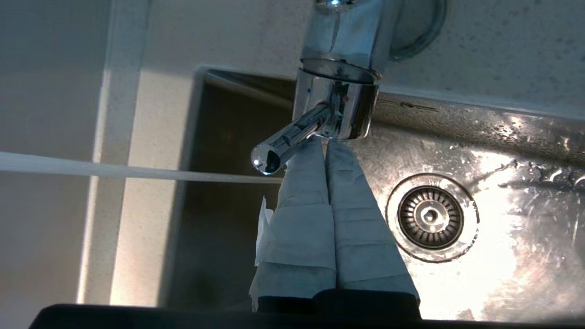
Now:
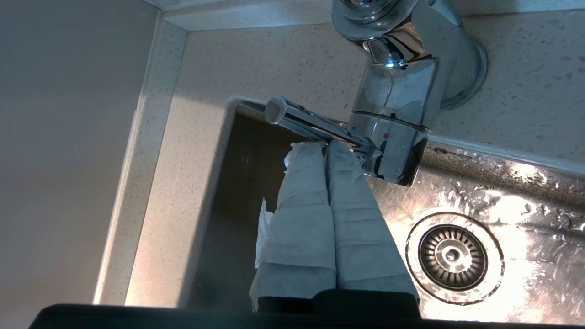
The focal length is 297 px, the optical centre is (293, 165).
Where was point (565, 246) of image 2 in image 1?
[536, 198]
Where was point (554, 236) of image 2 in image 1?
[526, 190]
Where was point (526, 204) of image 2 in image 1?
[500, 158]
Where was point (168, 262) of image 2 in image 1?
[149, 240]
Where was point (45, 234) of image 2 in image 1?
[19, 220]
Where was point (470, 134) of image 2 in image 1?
[430, 81]
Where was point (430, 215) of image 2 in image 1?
[407, 178]
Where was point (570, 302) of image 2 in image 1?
[540, 251]
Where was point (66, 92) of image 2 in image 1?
[21, 69]
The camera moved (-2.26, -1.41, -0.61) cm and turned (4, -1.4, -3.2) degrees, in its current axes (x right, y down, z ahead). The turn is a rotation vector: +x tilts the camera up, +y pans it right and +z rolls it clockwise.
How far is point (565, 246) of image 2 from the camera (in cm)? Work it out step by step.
In image 1: (536, 198)
Lens distortion: small
Without the rotation = (536, 198) rotated by (-4, 1.4, 3.2) degrees = (549, 234)
Parallax in x = 549 − 565 = -16 px
Pixels from centre = 549 − 293 = 256 px
Depth = (focal length × move right − pixels from centre × move ahead) / parallax = (297 × (-2.26) − 256 × (-0.61)) / (-16) = (-671.22 − (-156.16)) / (-16) = -515.06 / (-16) = 32.2 cm
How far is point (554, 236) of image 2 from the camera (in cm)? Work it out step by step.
In image 1: (526, 190)
Lens distortion: small
Without the rotation = (526, 190) rotated by (-4, 1.4, 3.2) degrees = (538, 225)
Parallax in x = 538 − 554 = -16 px
Pixels from centre = 538 − 293 = 245 px
Depth = (focal length × move right − pixels from centre × move ahead) / parallax = (297 × (-2.26) − 245 × (-0.61)) / (-16) = (-671.22 − (-149.45)) / (-16) = -521.77 / (-16) = 32.6 cm
